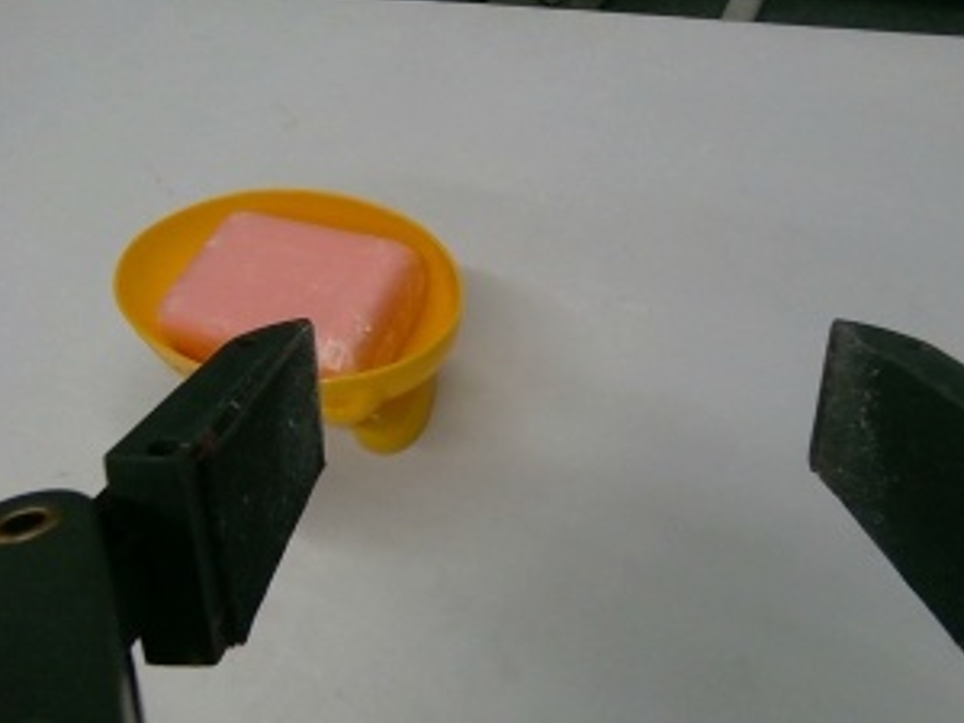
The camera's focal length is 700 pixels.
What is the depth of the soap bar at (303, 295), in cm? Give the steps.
Physical size ≈ 8.1 cm
Endpoints: (178, 282), (418, 307)
Apparent size = √((418 - 178)² + (307 - 282)²) = 241 px
Depth = focal length × physical size / apparent size = 700 × 8.1 / 241 = 23.5 cm
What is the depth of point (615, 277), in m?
0.27
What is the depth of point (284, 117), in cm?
37.2
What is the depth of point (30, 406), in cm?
28.1
